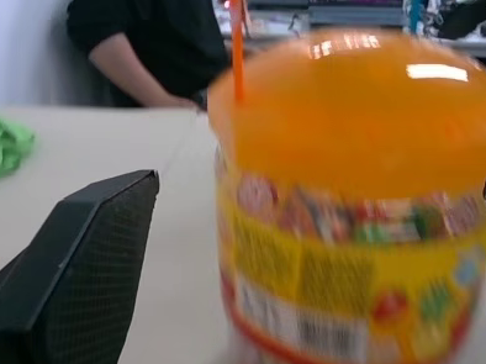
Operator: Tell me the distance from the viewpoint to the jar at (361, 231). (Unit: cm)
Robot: around 17.4 cm
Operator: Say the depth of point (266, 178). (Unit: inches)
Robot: around 7.3 in
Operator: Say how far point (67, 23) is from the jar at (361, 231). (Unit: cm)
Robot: around 93.2 cm
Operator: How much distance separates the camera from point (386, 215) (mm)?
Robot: around 170 mm
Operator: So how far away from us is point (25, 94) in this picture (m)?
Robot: around 0.872 m
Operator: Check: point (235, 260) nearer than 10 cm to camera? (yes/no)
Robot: no
